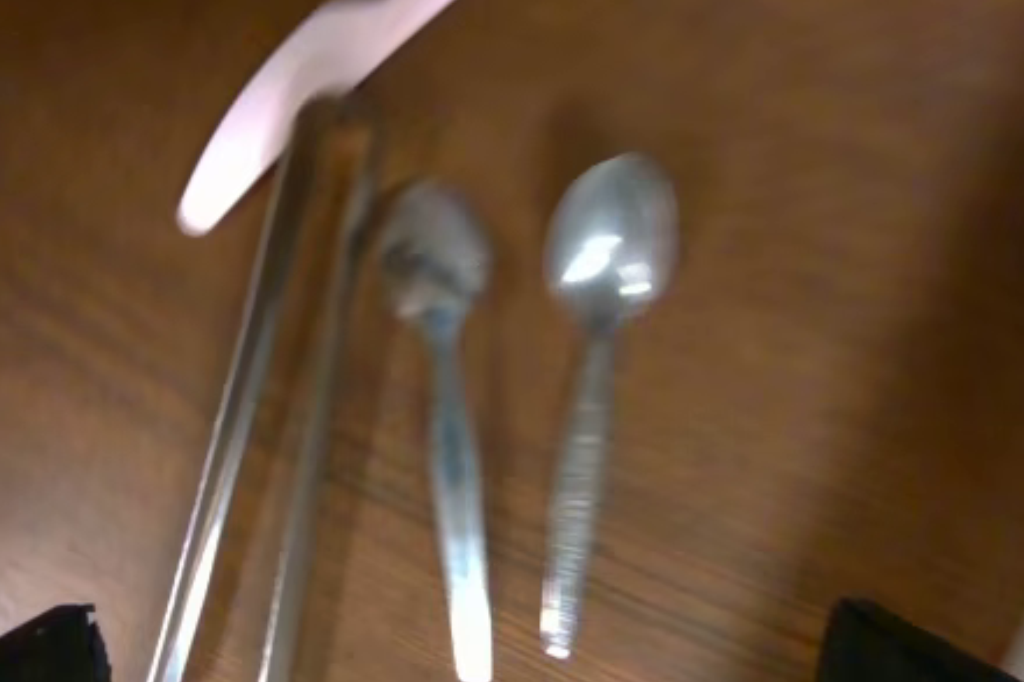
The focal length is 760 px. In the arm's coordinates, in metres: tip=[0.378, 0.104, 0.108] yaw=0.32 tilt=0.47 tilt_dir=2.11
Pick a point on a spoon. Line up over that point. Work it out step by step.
Spoon: pixel (613, 233)
Going straight down, the gripper lands at: (511, 498)
Offset right in the image: about 0.025 m
Offset up in the image: about 0.068 m
Image right, in the arm's axes = (cos(yaw), sin(yaw)) = (cos(0.32), sin(0.32)) = (0.949, 0.315)
Image up, in the arm's axes = (-sin(yaw), cos(yaw)) = (-0.315, 0.949)
Move = offset right * image right + offset up * image up = 0.025 * (0.949, 0.315) + 0.068 * (-0.315, 0.949) = (0.002, 0.072) m
Goal = tip + move = (0.378, 0.104) + (0.002, 0.072) = (0.380, 0.176) m
Distance to move = sqrt(0.002^2 + 0.072^2) = 0.072 m
Lined up before the move (within 0.02 m)? 0.072 >= 0.02, so no
